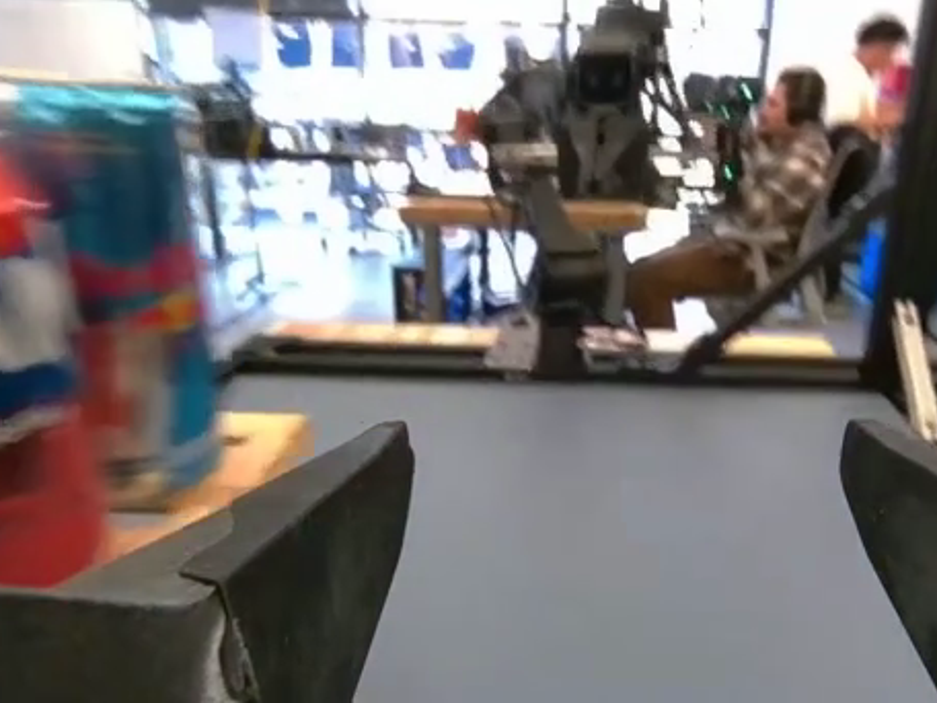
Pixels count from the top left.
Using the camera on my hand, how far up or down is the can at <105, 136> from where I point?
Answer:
up: 46 mm
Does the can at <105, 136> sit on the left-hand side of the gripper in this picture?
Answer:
yes
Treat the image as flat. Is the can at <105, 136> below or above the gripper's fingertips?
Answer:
above
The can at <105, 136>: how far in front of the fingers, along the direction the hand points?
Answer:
~99 mm
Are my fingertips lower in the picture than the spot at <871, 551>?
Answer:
no
